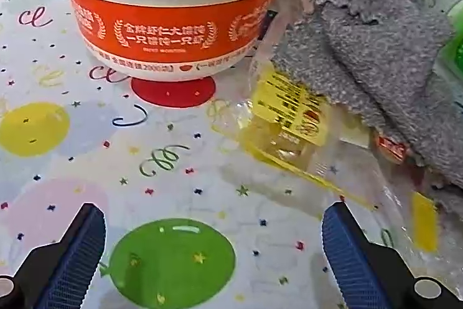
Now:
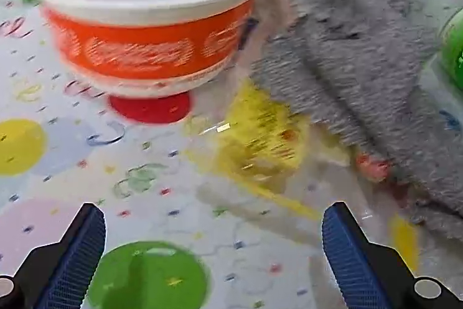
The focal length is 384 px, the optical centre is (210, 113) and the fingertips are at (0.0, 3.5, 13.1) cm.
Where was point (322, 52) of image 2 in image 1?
[341, 37]
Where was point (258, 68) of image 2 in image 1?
[279, 51]
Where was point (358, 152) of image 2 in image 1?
[377, 134]
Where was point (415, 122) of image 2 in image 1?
[430, 106]
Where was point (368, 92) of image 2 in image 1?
[385, 75]
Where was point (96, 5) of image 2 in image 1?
out of view
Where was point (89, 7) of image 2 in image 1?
out of view
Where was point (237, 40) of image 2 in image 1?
[258, 29]
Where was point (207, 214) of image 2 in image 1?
[231, 193]
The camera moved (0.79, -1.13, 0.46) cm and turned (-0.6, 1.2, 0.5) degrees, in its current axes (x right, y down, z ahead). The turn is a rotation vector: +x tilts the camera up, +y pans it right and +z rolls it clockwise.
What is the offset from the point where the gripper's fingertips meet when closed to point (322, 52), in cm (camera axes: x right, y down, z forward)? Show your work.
In image 1: (341, 37)
Lens distortion: too large to triangulate
Depth by eye ≈ 17.7 cm
Right of the camera ≈ 5.4 cm
Down from the camera ≈ -2.9 cm
Offset = (right, down, depth) - fingertips = (5.4, -2.9, 17.7) - (0.0, 3.5, 13.1) = (5.4, -6.4, 4.6) cm
If I closed now, would that point be between the fingertips? no
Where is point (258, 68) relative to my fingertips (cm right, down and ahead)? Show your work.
In image 1: (279, 51)
Lens distortion: small
Corrected for the turn = (279, 51) rotated by (0.6, -1.2, -0.5) degrees = (270, 47)
Disparity in y = 47 - 68 = -21 px
Pixels from centre = 47 - 113 = -66 px
Depth = (focal length × move down - pixels from centre × move ahead) / disparity = (384 × (-1.13) - (-66) × 0.46) / (-21) = (-433.92 - (-30.36)) / (-21) = -403.56 / (-21) = 19.2 cm
Right of the camera = (x - centre x) × depth / focal length = (258 - 210) × 19.2 / 384 = 2.4 cm
Down from the camera = (y - centre y) × depth / focal length = (68 - 113) × 19.2 / 384 = -2.2 cm
Offset = (right, down, depth) - fingertips = (2.4, -2.2, 19.2) - (0.0, 3.5, 13.1) = (2.4, -5.7, 6.1) cm
If I closed now, would that point be between the fingertips? no
